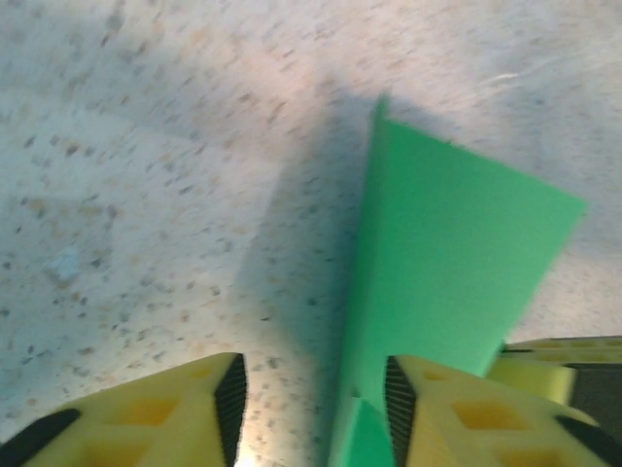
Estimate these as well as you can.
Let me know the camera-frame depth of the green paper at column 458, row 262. 123 mm, roughly.
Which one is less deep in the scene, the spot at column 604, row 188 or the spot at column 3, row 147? The spot at column 3, row 147 is closest.
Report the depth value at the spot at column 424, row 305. I'd estimate 124 mm.
